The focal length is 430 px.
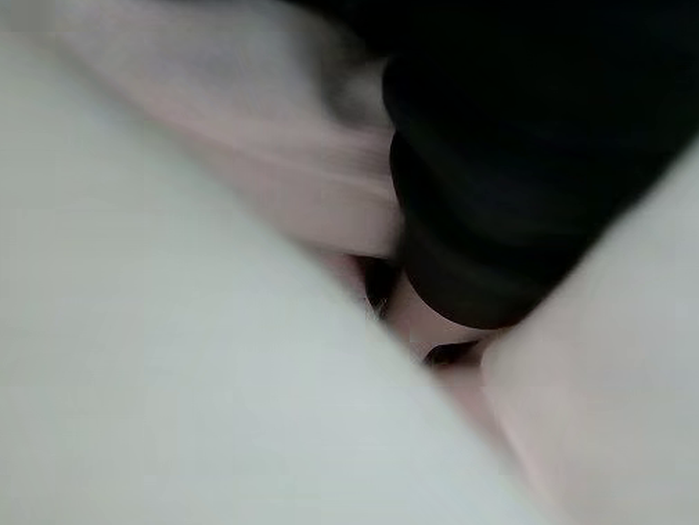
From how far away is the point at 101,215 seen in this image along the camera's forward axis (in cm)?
6.9

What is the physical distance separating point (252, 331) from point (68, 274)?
29 millimetres

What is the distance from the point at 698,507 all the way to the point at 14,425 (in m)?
0.096

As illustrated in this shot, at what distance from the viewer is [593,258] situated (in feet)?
0.220

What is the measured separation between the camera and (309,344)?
0.069 m

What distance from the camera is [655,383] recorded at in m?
0.060

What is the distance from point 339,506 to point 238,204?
0.053m

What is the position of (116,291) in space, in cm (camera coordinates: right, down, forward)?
(-3.6, 0.4, 6.6)

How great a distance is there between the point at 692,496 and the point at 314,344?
0.058 metres

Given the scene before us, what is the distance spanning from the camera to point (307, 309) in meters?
0.072

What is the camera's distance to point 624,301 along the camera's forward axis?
0.062 metres

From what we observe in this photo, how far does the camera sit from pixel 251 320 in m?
0.068

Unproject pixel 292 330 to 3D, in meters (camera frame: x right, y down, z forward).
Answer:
(-0.009, 0.011, 0.069)

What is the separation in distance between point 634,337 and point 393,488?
0.040m

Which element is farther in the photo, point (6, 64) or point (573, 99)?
point (6, 64)

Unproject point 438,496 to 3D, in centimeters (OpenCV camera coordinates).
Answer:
(1.4, 3.5, 6.3)

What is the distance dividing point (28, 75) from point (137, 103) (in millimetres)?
17

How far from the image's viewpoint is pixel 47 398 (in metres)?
0.059

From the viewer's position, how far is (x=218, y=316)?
0.068 metres
